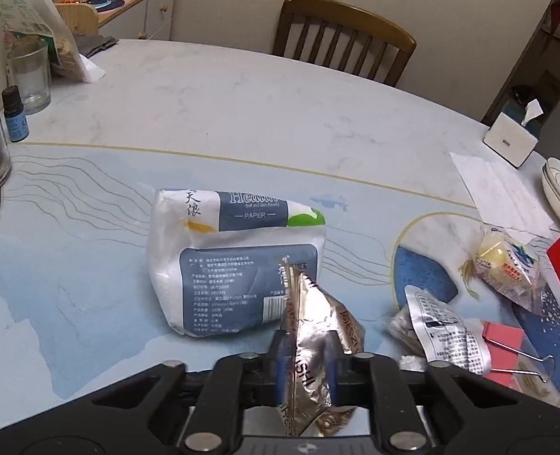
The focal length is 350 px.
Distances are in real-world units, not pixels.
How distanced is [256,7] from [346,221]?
100.9 cm

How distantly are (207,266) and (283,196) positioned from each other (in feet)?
0.45

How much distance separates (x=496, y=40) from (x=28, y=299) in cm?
150.0

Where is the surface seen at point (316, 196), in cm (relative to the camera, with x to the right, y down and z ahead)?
(3.4, -3.0, 33.2)

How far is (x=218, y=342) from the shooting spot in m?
0.21

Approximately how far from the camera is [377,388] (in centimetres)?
7.8

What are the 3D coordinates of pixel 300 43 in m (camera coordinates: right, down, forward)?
(0.060, -0.637, 1.083)

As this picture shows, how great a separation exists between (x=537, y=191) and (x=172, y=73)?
2.042ft

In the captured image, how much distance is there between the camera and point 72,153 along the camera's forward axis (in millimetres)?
301

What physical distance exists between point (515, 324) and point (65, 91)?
0.60 meters

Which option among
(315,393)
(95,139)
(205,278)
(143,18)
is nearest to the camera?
(315,393)

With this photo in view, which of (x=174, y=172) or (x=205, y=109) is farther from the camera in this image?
(x=205, y=109)

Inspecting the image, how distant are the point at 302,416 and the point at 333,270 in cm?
16.3

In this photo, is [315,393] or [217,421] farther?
[315,393]

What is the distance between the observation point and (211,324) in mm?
201

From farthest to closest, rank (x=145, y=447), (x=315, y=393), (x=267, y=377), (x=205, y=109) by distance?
(x=205, y=109), (x=315, y=393), (x=267, y=377), (x=145, y=447)

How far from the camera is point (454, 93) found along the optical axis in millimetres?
1211

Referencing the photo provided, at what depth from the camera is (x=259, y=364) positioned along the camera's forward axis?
0.323ft

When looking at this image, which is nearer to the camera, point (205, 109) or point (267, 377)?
point (267, 377)

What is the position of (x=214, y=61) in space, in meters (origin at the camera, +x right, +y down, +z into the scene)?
(-0.104, -0.258, 0.491)

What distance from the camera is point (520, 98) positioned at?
231.4cm

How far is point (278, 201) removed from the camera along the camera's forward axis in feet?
0.72

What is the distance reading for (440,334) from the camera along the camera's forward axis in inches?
8.36
